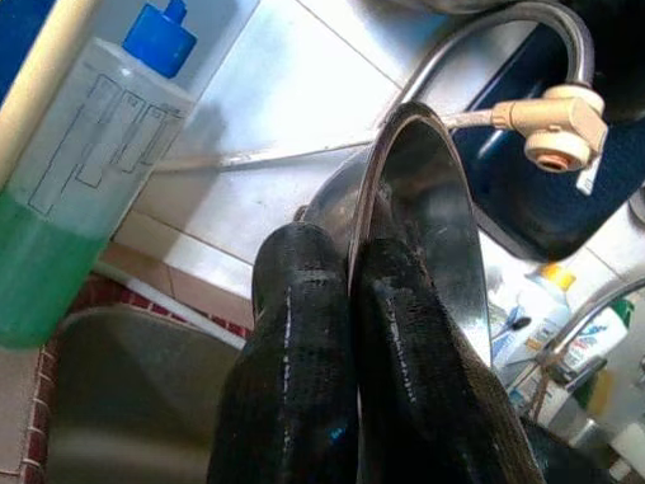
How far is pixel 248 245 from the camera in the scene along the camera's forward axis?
52.1 cm

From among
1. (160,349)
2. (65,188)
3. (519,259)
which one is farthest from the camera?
(519,259)

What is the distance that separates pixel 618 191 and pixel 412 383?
25.89 inches

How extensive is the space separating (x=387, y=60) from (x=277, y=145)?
135mm

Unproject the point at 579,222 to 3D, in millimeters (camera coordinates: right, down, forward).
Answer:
(313, -23, 627)

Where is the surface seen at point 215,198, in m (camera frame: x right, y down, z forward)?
(-0.103, -0.041, 0.484)

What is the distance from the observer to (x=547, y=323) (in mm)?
648

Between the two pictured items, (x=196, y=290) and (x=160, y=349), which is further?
(x=196, y=290)

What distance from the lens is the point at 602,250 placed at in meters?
0.744

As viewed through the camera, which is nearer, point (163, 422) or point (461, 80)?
point (163, 422)

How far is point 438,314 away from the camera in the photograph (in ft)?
0.234

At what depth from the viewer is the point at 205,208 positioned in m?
0.485

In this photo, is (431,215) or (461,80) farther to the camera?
(461,80)

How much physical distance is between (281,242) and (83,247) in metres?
0.215

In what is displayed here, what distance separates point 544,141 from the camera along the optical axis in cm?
35.2

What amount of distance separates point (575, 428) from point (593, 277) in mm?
245

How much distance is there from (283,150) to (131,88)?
236 millimetres

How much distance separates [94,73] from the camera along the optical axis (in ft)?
0.772

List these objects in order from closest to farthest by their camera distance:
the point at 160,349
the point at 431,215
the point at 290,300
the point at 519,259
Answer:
the point at 290,300 → the point at 431,215 → the point at 160,349 → the point at 519,259

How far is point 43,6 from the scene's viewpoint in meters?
0.215

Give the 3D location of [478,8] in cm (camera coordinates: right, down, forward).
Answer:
(12.1, -18.1, 39.1)

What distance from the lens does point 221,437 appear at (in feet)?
0.198
